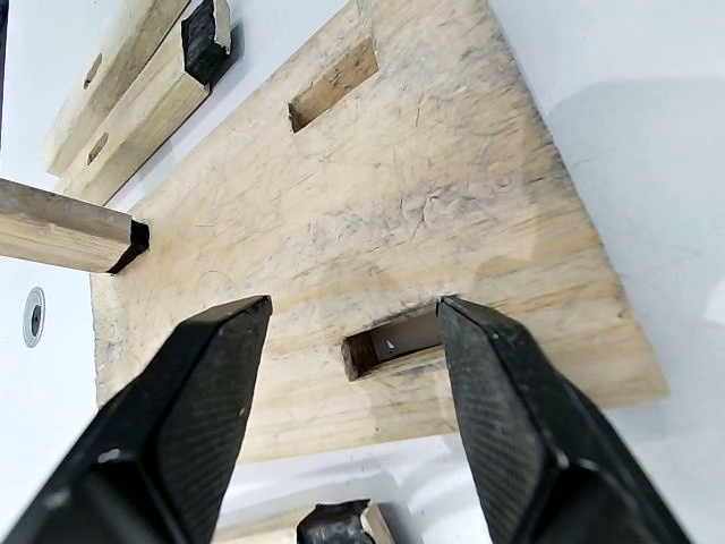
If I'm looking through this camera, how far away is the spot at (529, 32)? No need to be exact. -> 11 cm.
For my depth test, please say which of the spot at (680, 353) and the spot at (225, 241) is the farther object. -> The spot at (225, 241).
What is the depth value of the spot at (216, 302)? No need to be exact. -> 15 cm.
